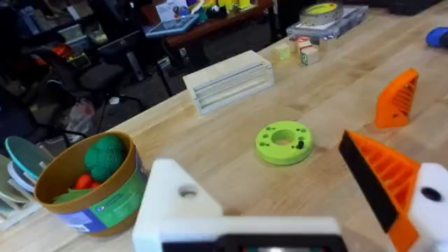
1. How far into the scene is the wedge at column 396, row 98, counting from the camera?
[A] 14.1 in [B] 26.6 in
A
